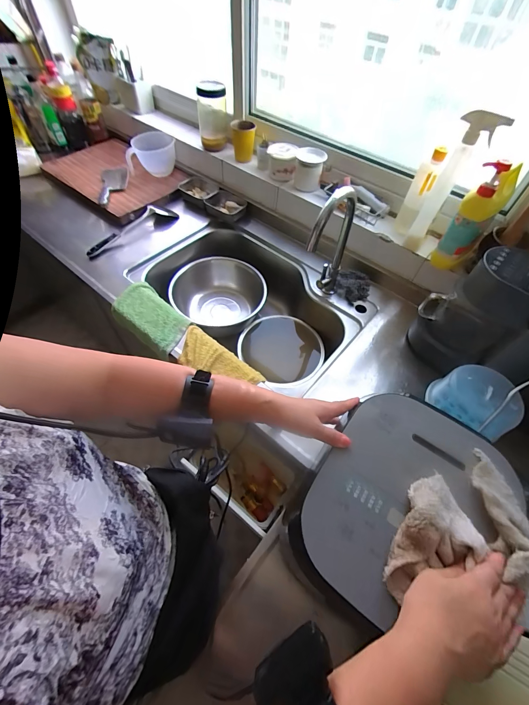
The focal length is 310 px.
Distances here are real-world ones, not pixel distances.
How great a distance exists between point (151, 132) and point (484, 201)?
1.093 metres

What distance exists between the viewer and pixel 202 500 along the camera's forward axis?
448 mm

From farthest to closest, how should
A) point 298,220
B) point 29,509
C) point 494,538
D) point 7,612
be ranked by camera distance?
1. point 298,220
2. point 494,538
3. point 29,509
4. point 7,612

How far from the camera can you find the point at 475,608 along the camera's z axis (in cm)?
28.8

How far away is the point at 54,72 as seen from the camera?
3.632 ft

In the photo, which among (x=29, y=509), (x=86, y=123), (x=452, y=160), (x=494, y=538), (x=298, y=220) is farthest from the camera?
(x=86, y=123)

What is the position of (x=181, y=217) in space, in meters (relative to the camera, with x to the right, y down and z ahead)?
(-0.300, -0.491, 1.112)

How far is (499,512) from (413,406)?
159 millimetres

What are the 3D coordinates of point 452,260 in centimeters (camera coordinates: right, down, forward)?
(44.9, -22.0, 73.4)

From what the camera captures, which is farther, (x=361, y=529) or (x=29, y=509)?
(x=361, y=529)

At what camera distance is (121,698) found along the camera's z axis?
313mm

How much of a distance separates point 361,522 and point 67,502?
1.051ft

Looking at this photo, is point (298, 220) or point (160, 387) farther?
point (298, 220)

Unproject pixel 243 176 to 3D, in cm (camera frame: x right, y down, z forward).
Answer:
(-6.9, -58.4, 101.6)

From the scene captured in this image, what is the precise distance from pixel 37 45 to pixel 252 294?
115.7cm

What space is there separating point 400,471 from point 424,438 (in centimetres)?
6.8

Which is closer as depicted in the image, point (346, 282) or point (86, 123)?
point (346, 282)

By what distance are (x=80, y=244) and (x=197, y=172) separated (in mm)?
551

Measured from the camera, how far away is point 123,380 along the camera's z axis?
384 millimetres

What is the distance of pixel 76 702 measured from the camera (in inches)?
8.93

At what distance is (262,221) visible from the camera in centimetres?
105.5

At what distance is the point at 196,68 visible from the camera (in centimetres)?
130.8

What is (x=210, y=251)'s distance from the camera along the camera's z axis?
107.1cm
